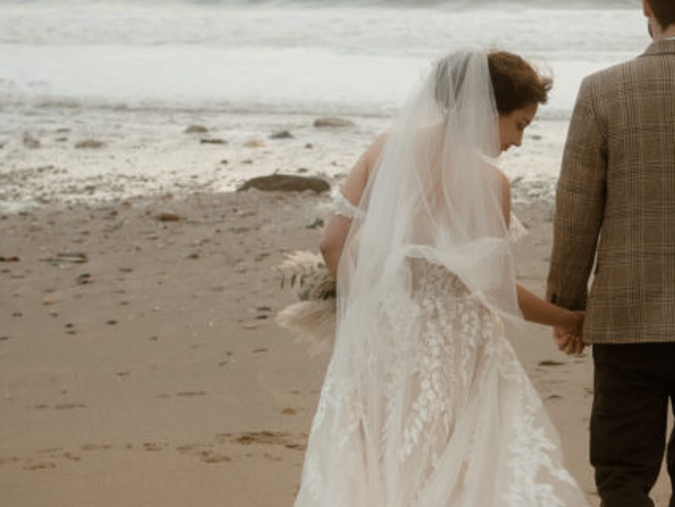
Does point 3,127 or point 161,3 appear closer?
point 3,127

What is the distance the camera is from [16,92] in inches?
735

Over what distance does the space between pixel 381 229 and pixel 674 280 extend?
80 centimetres

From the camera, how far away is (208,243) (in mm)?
9018

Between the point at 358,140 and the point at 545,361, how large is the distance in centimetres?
789

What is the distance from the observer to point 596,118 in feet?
10.9

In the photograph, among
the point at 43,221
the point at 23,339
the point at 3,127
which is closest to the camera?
the point at 23,339

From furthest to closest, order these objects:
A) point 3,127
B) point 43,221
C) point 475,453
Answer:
point 3,127, point 43,221, point 475,453

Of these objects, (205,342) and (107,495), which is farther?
(205,342)

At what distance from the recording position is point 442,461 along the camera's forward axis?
3135 millimetres

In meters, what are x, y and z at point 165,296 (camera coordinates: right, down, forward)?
(-1.02, 0.27, 7.75)

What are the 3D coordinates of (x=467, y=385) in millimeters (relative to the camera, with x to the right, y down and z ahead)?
(336, 342, 3196)

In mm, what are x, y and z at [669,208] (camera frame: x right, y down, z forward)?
(895, -124, 3287)

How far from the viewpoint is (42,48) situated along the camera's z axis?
81.0 feet

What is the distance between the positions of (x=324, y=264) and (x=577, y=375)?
2.92 m

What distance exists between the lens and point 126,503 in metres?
4.82

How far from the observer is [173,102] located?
17.4 metres

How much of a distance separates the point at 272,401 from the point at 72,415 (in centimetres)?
90

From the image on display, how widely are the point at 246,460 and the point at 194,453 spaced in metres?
0.24

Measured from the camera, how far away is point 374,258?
3258 millimetres

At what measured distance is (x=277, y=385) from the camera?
6196 millimetres

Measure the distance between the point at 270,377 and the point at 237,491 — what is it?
144 cm

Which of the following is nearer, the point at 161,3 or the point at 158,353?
the point at 158,353
